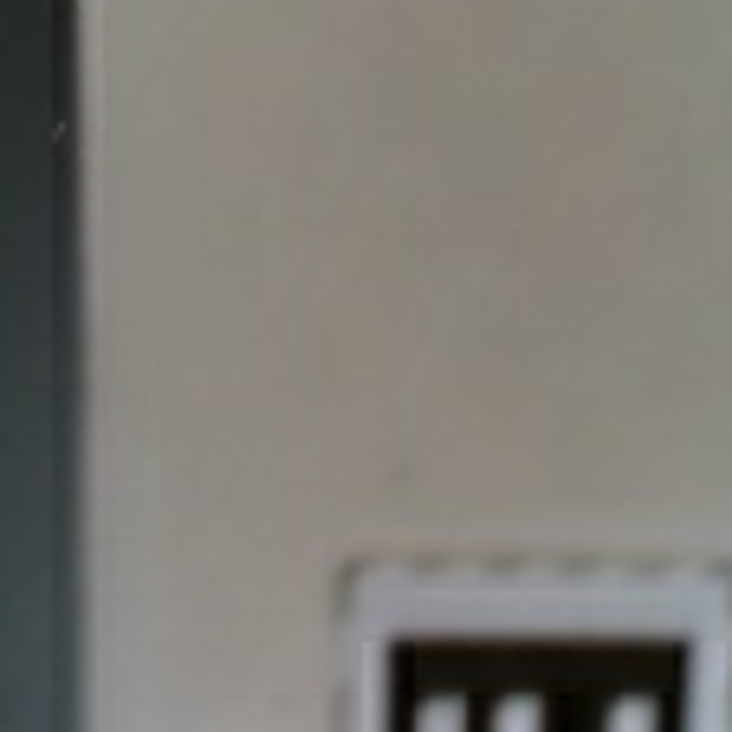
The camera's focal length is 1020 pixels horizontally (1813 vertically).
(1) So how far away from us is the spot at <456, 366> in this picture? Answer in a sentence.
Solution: The camera is 6 cm from the spot at <456, 366>.
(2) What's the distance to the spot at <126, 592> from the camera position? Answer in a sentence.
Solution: The spot at <126, 592> sits about 6 cm away.
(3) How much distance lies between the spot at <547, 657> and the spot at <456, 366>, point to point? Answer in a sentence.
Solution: I get 1 cm.
